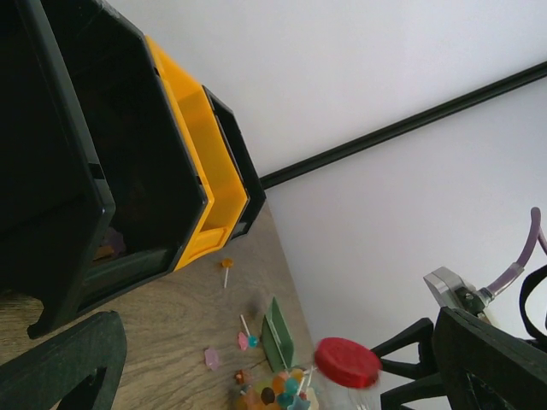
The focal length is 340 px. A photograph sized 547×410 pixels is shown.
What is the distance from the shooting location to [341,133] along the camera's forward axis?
870 mm

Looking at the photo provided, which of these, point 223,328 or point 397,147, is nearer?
point 223,328

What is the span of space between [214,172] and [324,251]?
0.575 m

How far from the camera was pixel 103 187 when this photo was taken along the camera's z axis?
5.45 inches

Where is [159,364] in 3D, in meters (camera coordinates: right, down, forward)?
(-0.089, 0.119, 0.253)

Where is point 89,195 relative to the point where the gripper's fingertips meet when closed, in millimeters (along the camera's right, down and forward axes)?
(-76, -40, 39)

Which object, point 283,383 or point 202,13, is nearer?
point 283,383

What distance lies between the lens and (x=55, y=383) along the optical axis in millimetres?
67

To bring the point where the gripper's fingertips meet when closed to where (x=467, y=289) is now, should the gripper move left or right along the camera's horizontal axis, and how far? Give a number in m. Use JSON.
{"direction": "right", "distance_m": 0.163}

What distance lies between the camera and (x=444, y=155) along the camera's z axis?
2.881ft

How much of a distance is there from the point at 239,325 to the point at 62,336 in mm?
371

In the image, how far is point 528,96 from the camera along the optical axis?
34.05 inches

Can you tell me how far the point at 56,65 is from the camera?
5.44 inches

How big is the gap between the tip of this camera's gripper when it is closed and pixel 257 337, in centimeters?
40.0

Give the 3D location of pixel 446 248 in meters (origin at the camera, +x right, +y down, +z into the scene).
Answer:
(0.416, 0.101, 0.817)

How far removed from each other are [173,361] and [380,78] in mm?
659

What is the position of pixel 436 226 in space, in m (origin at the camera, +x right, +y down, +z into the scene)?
(0.400, 0.047, 0.837)

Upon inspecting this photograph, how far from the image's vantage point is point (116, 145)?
0.264 m

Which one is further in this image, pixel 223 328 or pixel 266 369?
pixel 266 369

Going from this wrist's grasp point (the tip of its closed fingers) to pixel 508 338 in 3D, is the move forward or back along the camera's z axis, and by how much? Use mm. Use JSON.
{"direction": "back", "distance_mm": 24}

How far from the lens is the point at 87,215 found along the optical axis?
0.136 m

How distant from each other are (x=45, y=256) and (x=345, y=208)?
0.815m

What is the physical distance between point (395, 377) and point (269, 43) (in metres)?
0.743

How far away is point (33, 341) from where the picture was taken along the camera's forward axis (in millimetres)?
168

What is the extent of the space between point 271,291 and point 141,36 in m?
0.477

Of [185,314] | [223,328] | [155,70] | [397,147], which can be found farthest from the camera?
[397,147]

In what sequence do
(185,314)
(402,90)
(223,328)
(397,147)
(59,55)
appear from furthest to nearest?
1. (397,147)
2. (402,90)
3. (223,328)
4. (185,314)
5. (59,55)
